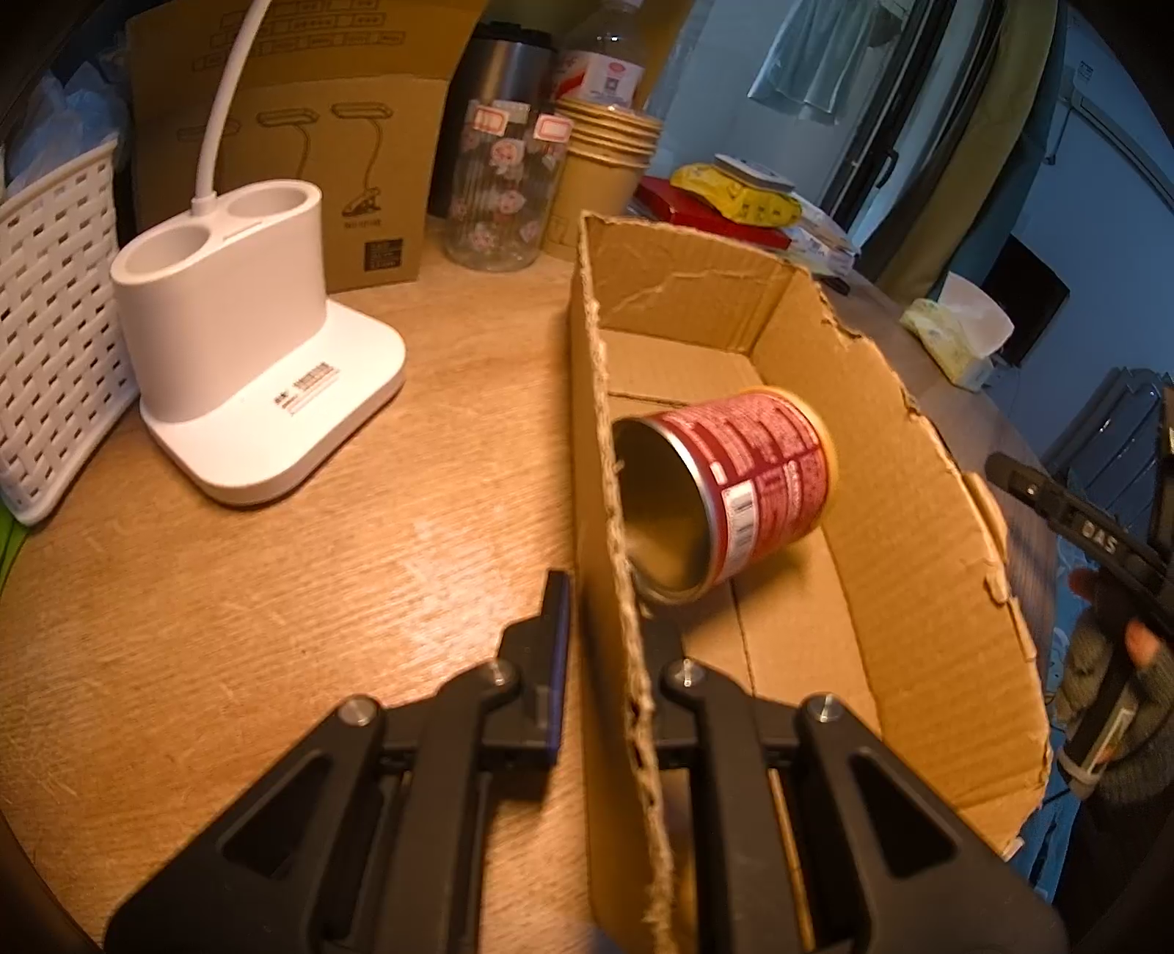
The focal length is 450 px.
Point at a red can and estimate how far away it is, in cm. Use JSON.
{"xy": [723, 481], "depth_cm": 10.4}
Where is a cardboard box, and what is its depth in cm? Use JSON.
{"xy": [890, 610], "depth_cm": 13.5}
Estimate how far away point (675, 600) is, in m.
0.12
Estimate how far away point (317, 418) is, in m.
0.14
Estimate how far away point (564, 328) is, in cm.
23.5
